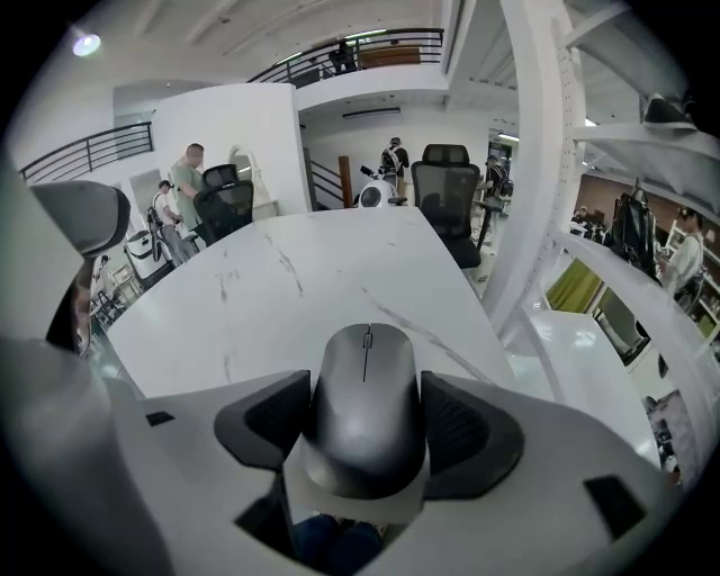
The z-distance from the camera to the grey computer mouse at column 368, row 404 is 0.07 metres.
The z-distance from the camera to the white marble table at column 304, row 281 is 0.22 metres.
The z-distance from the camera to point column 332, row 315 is 0.17 metres.
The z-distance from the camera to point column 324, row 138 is 3.20 metres.
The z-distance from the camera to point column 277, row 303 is 0.19 metres.
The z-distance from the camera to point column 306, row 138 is 3.24 metres.
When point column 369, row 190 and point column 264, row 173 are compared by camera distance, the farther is point column 264, row 173.
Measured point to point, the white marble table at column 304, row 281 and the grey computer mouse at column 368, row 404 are 0.19 metres apart.
